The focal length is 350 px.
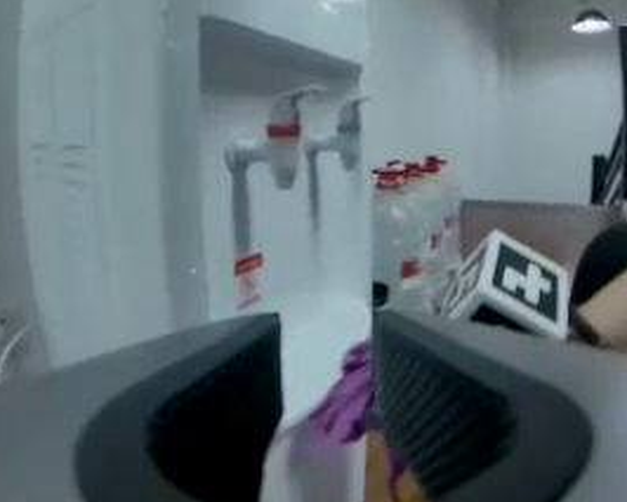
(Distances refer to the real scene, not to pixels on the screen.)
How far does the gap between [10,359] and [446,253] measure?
138.3 cm

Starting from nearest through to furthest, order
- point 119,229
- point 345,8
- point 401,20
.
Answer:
point 119,229
point 345,8
point 401,20

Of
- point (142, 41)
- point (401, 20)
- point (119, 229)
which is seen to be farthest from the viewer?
point (401, 20)

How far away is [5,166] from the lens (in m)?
0.394

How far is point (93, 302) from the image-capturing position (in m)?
0.257

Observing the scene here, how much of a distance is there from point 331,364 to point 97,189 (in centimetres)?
24.5

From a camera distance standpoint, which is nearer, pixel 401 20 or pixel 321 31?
pixel 321 31

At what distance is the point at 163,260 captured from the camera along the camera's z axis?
0.621ft

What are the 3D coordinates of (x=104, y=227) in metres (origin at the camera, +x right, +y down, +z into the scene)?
(-0.138, -0.010, 0.218)

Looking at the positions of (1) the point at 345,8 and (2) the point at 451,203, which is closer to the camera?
(1) the point at 345,8

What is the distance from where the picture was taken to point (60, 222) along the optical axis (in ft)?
0.856

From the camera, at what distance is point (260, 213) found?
289 millimetres

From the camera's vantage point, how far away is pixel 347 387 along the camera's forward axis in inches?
12.16

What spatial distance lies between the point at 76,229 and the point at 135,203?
95 millimetres

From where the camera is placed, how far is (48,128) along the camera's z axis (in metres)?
0.241

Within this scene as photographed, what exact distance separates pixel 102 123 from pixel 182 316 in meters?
0.129

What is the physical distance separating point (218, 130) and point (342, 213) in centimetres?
20.7

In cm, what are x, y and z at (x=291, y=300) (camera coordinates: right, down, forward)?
(-2.1, 4.8, 35.0)

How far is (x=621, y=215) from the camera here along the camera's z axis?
1.976 m

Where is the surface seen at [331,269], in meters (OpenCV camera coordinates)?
(0.020, 0.022, 0.412)

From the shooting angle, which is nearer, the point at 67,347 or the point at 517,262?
the point at 517,262

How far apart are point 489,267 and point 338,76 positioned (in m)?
0.254

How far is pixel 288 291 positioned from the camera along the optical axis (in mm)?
345
